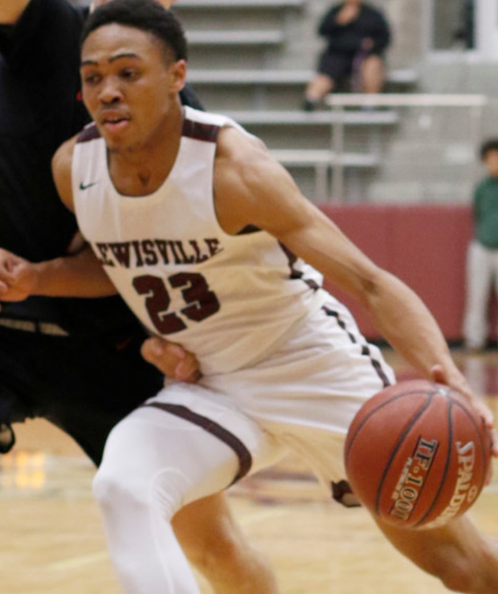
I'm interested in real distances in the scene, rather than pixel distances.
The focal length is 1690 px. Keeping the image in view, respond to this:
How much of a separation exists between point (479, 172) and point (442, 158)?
423 millimetres

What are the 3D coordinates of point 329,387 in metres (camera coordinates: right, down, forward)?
(0.18, 0.20, 3.71)

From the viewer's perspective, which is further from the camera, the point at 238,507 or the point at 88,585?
the point at 238,507

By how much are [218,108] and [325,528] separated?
1269 centimetres

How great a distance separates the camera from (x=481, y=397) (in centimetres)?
1123

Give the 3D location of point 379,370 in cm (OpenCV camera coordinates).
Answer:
(30, 17, 381)

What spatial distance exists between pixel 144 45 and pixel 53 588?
2.76 m

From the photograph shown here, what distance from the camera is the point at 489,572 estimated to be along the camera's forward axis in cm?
370

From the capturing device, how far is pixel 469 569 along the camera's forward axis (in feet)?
12.1

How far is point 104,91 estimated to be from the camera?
342 centimetres

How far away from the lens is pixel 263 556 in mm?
4005

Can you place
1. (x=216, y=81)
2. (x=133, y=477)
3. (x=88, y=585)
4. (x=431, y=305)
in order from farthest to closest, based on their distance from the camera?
(x=216, y=81)
(x=431, y=305)
(x=88, y=585)
(x=133, y=477)

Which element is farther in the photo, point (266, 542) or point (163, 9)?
point (266, 542)

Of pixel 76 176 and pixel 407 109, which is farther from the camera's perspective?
pixel 407 109

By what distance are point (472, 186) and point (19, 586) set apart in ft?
36.0

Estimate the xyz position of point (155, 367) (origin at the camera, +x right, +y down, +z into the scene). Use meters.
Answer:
(-0.22, 0.17, 4.06)

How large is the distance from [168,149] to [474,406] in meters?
0.83

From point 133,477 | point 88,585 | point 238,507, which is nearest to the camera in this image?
point 133,477

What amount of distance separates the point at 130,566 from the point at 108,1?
1.17 meters

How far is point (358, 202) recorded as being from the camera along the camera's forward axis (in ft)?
55.5

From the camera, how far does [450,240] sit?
1585cm

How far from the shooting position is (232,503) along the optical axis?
7.48m

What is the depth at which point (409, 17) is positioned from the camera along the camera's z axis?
19.9m
